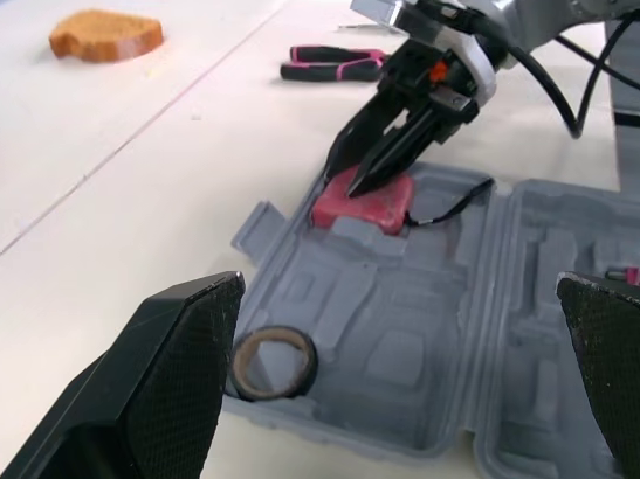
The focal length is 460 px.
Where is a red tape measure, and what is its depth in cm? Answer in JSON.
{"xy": [358, 203], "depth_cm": 29.6}
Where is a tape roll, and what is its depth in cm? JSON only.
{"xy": [274, 365], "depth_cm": 22.7}
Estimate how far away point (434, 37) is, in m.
0.261
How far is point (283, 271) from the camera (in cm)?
26.7
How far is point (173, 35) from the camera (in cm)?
53.9
